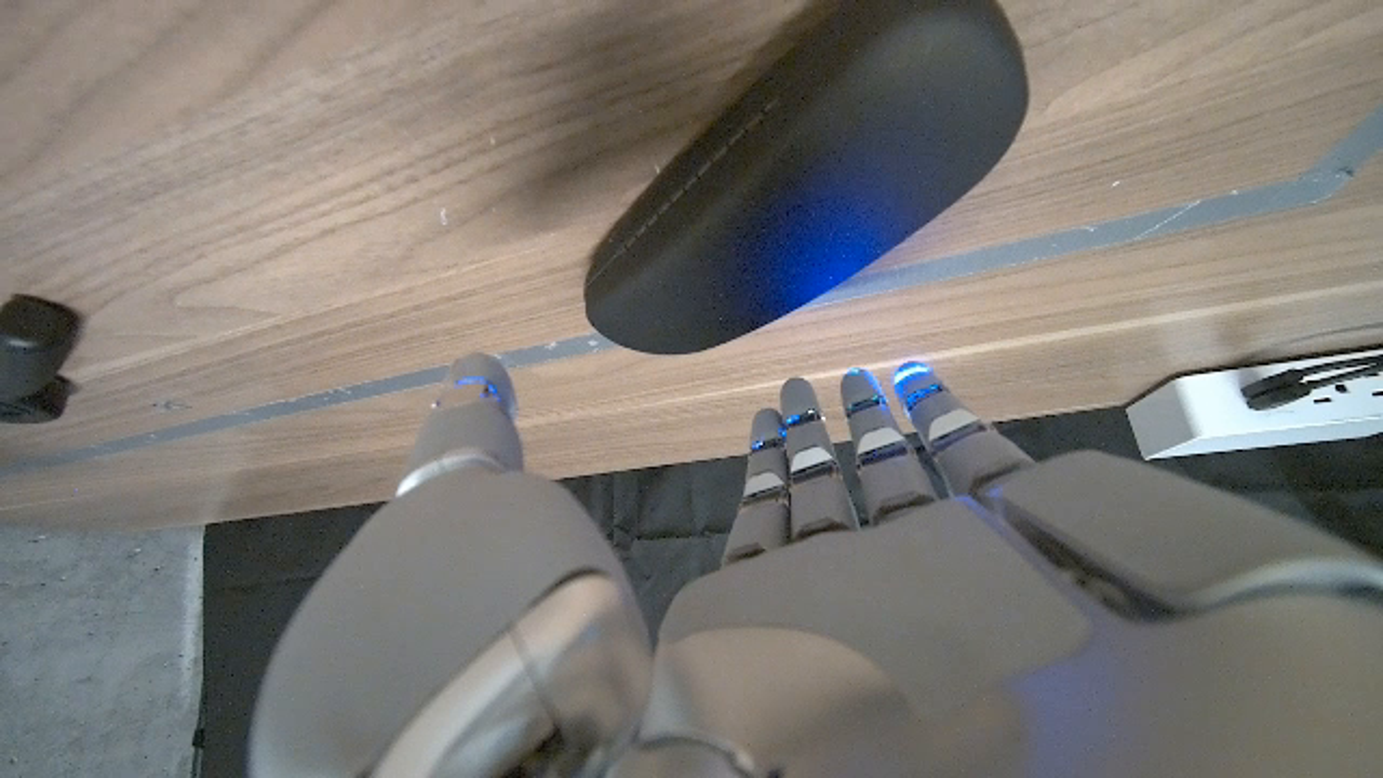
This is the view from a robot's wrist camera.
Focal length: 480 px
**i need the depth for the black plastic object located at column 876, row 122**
4.6 in

